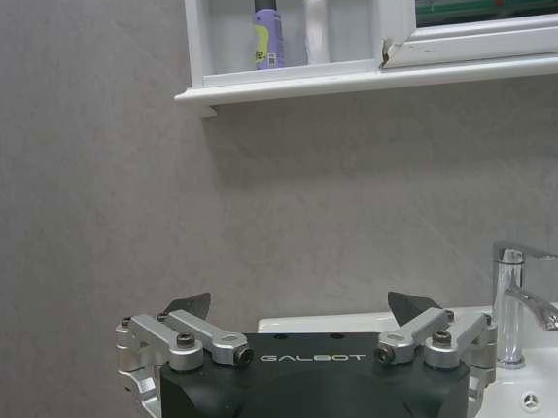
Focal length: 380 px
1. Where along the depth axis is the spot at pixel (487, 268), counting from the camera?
65.3 cm.
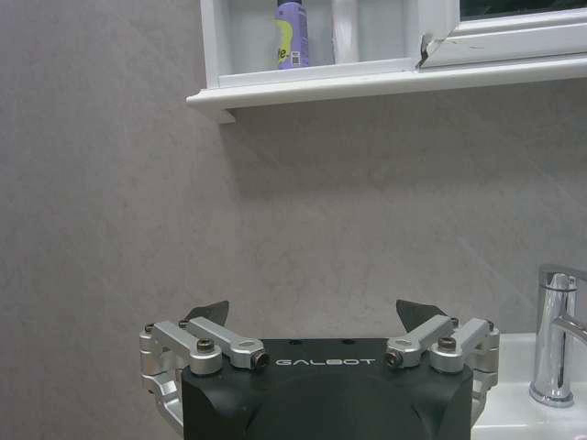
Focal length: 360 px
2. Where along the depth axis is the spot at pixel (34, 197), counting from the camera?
63.2 cm.
